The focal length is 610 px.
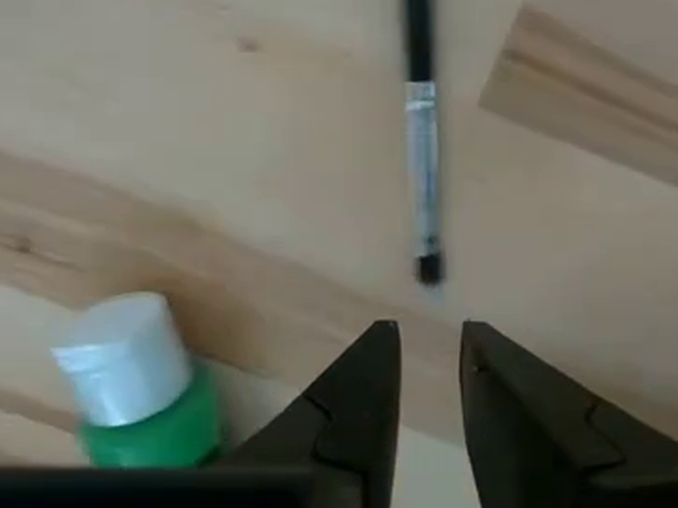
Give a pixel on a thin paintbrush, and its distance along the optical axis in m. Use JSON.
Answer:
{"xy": [419, 109], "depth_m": 0.135}

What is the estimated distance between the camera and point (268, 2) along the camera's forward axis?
13.0 centimetres

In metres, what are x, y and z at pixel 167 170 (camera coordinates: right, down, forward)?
(-0.042, -0.020, 0.150)

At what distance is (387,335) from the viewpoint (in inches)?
3.84

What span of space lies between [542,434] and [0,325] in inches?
6.35

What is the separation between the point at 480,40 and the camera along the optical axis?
5.04 inches

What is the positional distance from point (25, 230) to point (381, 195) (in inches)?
3.67

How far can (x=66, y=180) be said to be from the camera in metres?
0.154

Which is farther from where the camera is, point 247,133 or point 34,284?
point 34,284

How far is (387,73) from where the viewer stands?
134mm

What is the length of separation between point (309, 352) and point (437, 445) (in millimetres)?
48

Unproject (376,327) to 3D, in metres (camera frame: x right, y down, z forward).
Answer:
(0.006, 0.012, 0.101)

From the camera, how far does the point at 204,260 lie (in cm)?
15.9

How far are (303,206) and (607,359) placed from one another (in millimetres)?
91

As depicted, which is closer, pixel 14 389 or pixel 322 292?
pixel 322 292

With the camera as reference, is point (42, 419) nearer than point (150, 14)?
No

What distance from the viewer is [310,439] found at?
0.211ft

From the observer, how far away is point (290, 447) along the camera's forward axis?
0.063 m
